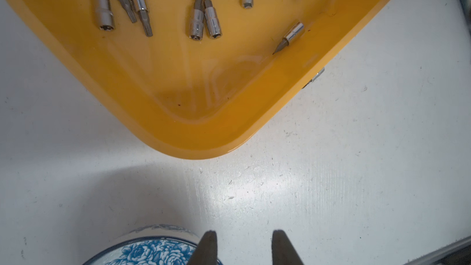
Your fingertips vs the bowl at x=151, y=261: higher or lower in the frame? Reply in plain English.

In the frame, the fingertips appear higher than the bowl at x=151, y=261.

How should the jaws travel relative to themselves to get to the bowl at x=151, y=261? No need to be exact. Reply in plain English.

In the end effector's own frame, reaching the bowl at x=151, y=261 takes a move of 63 mm left, 80 mm down and 30 mm forward.

